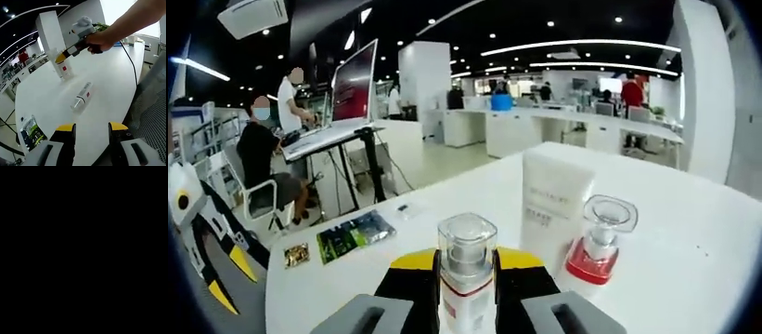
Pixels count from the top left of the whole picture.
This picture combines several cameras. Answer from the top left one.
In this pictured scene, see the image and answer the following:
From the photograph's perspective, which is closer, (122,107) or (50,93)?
(122,107)

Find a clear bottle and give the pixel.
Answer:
[81,96]

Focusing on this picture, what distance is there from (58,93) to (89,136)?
23.1cm

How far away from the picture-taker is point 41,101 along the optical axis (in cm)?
31.5

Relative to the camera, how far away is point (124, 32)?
177 millimetres

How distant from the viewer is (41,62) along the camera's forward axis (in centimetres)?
390.9

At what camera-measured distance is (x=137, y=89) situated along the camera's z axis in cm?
22.2

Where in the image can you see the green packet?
(32, 131)

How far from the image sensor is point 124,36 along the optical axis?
0.619ft

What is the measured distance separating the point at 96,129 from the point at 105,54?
585mm

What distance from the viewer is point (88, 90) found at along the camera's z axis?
25.6cm

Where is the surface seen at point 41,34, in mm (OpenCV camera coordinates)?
(-1538, -1796, 2048)

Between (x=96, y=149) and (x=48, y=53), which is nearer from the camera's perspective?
(x=96, y=149)

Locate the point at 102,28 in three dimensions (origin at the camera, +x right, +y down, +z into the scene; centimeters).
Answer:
(25.7, -80.8, 88.3)

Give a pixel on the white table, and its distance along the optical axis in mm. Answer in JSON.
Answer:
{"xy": [108, 77], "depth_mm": 321}

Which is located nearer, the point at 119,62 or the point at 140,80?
the point at 140,80

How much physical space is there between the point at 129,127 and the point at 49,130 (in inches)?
9.20

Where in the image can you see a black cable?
(133, 65)

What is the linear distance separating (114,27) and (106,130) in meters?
0.303

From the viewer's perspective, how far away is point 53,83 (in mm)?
414

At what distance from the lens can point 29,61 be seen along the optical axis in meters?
2.992

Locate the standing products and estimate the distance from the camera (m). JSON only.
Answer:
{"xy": [65, 69], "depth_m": 0.368}
